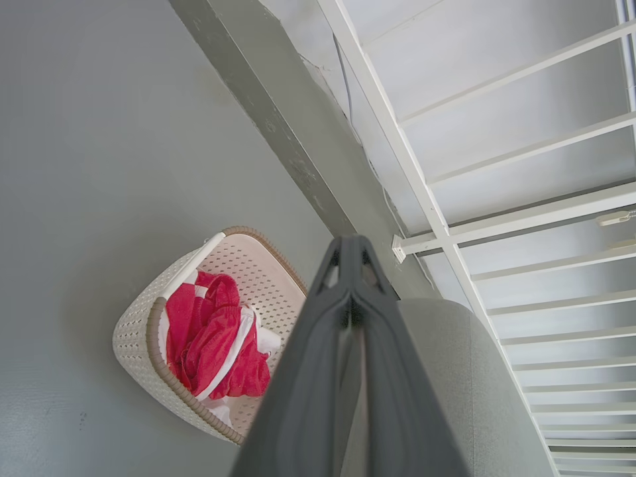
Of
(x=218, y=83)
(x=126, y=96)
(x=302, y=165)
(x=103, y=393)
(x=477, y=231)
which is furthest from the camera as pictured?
(x=477, y=231)

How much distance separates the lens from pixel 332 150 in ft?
2.855

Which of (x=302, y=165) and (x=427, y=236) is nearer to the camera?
(x=302, y=165)

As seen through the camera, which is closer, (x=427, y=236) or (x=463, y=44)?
(x=463, y=44)

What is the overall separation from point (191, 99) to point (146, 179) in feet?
0.674

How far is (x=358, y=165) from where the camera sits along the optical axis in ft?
3.286

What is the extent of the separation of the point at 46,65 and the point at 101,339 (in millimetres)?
370

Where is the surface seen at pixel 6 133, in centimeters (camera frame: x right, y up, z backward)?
(-36.6, 12.3, -38.1)

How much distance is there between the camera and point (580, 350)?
3.749 feet

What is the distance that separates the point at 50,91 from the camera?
427mm

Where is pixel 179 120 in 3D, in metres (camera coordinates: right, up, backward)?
(-0.248, 0.213, -0.585)

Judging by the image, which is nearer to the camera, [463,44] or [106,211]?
[106,211]

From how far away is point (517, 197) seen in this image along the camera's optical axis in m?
1.039

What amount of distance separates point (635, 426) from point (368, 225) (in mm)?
1442

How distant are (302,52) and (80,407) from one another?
0.915 metres

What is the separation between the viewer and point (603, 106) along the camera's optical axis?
2.560 feet

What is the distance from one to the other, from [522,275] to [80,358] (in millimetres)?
1090

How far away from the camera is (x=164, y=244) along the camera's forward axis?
1.673 ft

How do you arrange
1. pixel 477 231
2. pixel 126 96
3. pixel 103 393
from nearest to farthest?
pixel 103 393 → pixel 126 96 → pixel 477 231

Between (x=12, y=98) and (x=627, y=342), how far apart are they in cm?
170.5

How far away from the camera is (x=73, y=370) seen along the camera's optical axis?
385 millimetres

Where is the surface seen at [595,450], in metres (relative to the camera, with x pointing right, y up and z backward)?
(1.268, -0.981, -1.369)

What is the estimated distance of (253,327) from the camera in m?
0.487
